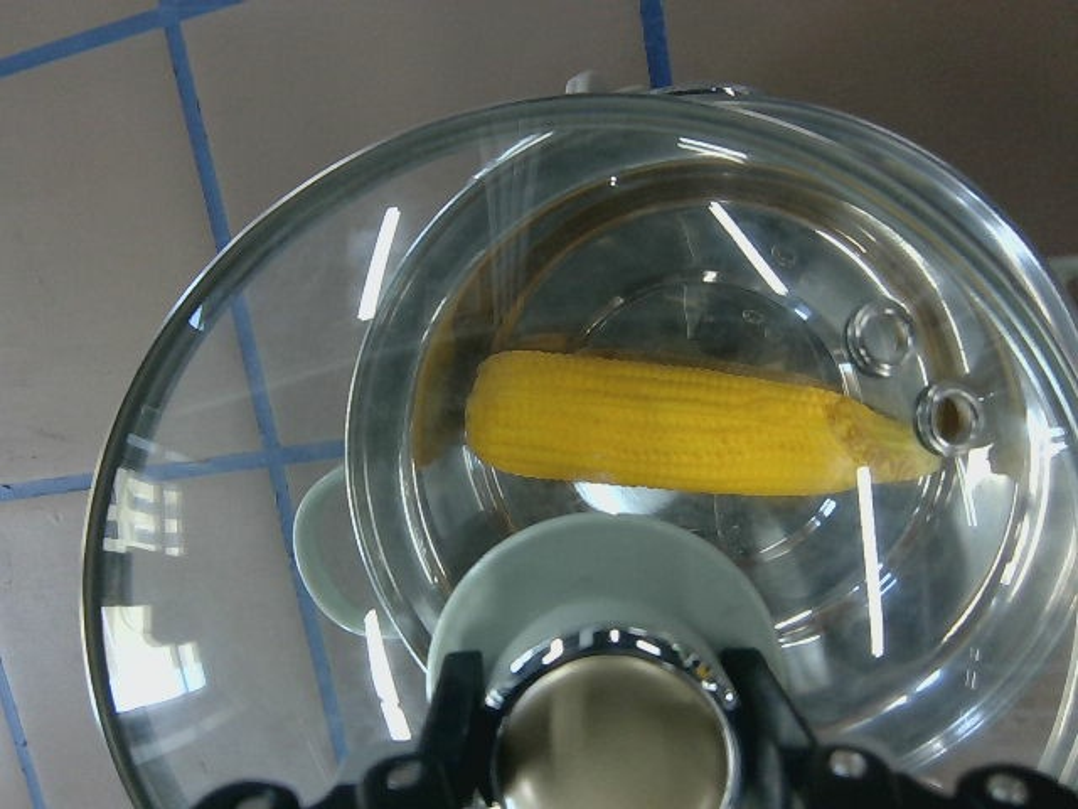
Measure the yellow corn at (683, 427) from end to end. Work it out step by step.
True span: about 14.4 cm
Edge pixels: (467, 408), (923, 449)
Span in the image = sqrt((923 - 467)^2 + (449 - 408)^2) = 458 px
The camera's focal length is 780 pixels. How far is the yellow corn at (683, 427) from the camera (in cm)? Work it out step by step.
Distance = focal length * true span / span in the image = 780 * 14.4 / 458 = 24.5 cm
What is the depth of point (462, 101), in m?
0.38
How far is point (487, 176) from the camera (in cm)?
20.9
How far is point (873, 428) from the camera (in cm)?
24.1
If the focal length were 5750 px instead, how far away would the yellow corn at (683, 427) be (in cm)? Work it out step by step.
Distance = focal length * true span / span in the image = 5750 * 14.4 / 458 = 180.8 cm
